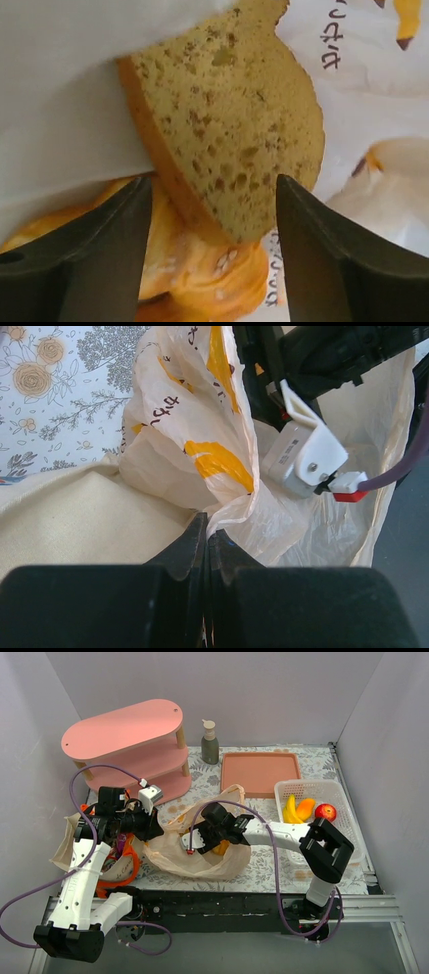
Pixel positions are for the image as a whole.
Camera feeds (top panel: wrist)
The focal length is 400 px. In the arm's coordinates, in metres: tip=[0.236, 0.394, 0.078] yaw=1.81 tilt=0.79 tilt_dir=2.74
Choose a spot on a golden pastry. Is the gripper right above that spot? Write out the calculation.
Golden pastry: at (196, 281)
Spot straight below the gripper: (202, 176)
Gap right in the picture ≈ -0.001 m
Gap up in the picture ≈ -0.049 m
Picture right, in the arm's axes = (cos(yaw), sin(yaw)) = (cos(1.81), sin(1.81)) = (-0.237, 0.972)
Picture up, in the arm's axes = (-sin(yaw), cos(yaw)) = (-0.972, -0.237)
Move = gap right × picture right + gap up × picture up = -0.001 × (-0.237, 0.972) + (-0.049) × (-0.972, -0.237) = (0.048, 0.011) m
Goal = tip + move = (0.236, 0.394) + (0.048, 0.011) = (0.284, 0.405) m
Length of the move = √(0.048² + 0.011²) = 0.049 m
Lined up (within 0.02 m)? 0.049 ≥ 0.02, so no
